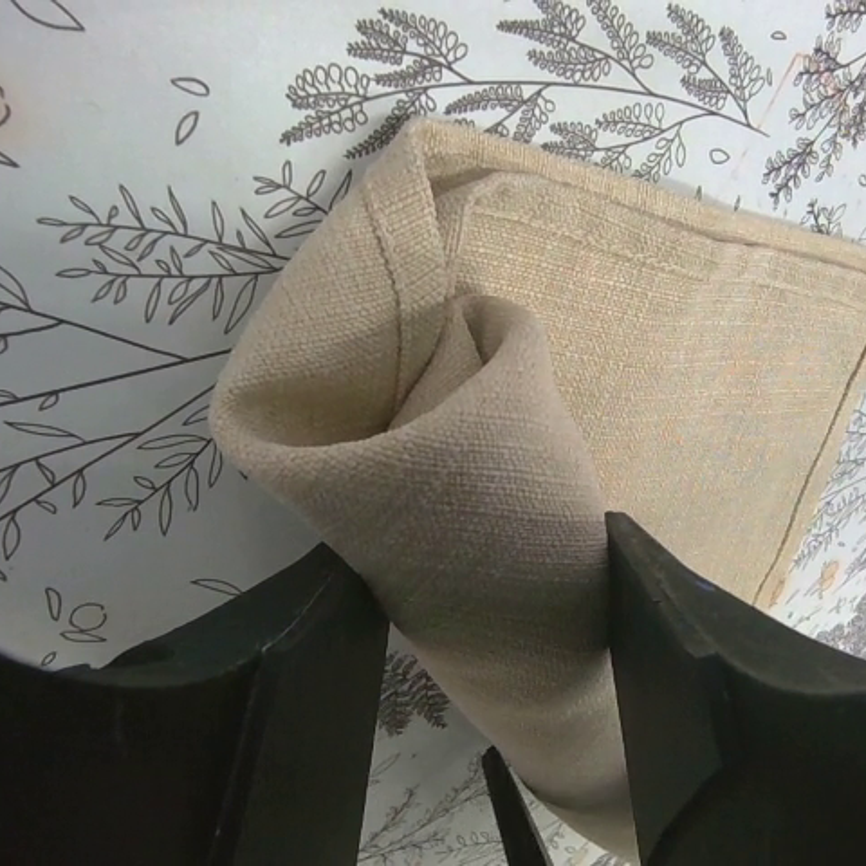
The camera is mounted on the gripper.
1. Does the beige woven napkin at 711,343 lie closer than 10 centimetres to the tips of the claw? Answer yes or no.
yes
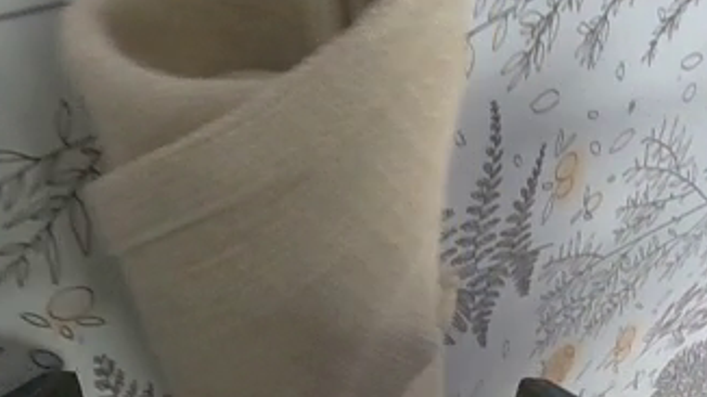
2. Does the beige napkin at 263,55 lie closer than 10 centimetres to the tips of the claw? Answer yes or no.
yes
